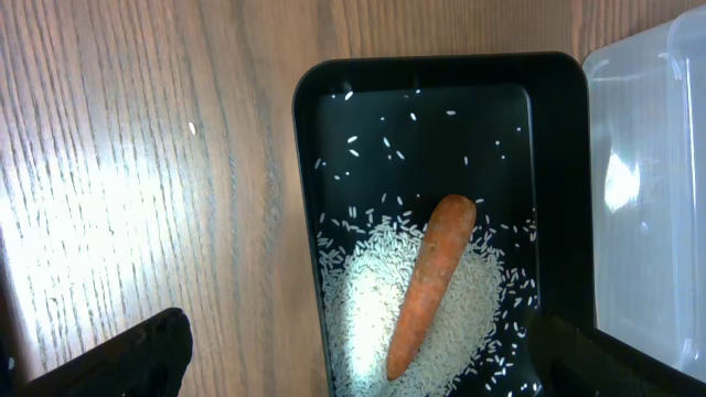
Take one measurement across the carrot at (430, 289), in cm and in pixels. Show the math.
True size ≈ 2.1 cm
Opposite edges: (411, 282), (443, 294)
Apparent size = √((443 − 411)² + (294 − 282)²) = 34 px
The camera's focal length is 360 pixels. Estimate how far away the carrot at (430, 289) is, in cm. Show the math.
Depth = focal length × true size / apparent size = 360 × 2.1 / 34 = 22.2 cm
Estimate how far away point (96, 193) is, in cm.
19.8
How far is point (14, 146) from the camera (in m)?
0.187
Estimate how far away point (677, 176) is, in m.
0.216
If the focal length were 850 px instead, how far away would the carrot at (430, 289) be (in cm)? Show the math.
Depth = focal length × true size / apparent size = 850 × 2.1 / 34 = 52.5 cm
